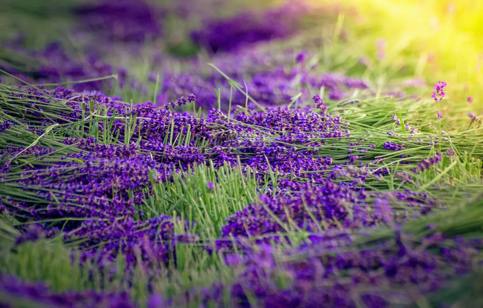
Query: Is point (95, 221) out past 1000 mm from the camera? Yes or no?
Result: no
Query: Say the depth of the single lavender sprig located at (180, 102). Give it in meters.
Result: 0.726
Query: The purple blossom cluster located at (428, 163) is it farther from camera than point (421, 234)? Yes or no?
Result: yes
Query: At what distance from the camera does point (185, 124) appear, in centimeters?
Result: 77.1
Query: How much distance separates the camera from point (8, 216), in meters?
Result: 0.658
